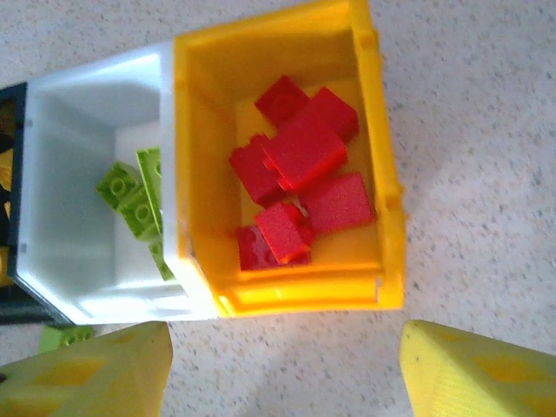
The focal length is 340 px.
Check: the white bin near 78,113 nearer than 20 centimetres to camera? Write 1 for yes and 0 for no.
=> 0
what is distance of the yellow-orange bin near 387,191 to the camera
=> approx. 16.8 centimetres
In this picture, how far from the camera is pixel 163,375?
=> approx. 8.8 centimetres
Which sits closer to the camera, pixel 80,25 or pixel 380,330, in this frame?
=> pixel 380,330
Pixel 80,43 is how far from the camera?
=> approx. 34.6 centimetres
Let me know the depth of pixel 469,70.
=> approx. 23.9 centimetres
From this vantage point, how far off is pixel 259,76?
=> approx. 24.4 centimetres
